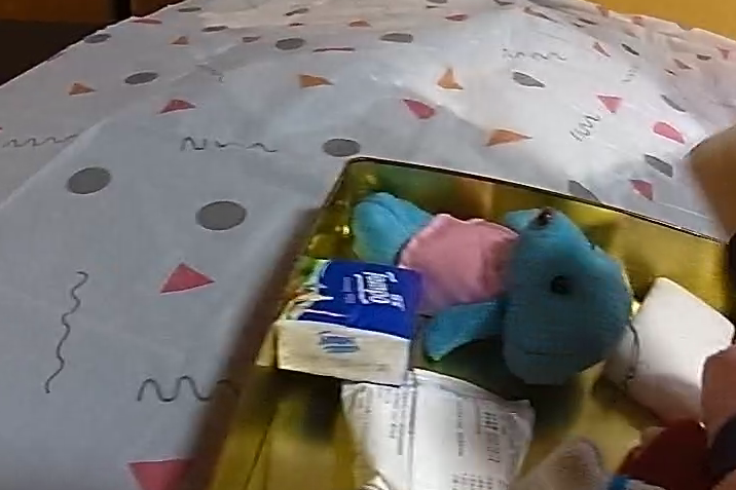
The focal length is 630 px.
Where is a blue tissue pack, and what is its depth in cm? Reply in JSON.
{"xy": [360, 300], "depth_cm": 26.2}
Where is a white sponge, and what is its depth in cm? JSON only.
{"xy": [681, 337], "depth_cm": 28.8}
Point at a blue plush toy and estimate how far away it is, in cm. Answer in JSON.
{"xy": [557, 296], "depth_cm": 25.6}
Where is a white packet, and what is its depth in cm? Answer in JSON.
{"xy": [435, 489], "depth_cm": 20.9}
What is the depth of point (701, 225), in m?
0.419
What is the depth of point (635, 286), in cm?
34.1
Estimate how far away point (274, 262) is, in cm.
35.3
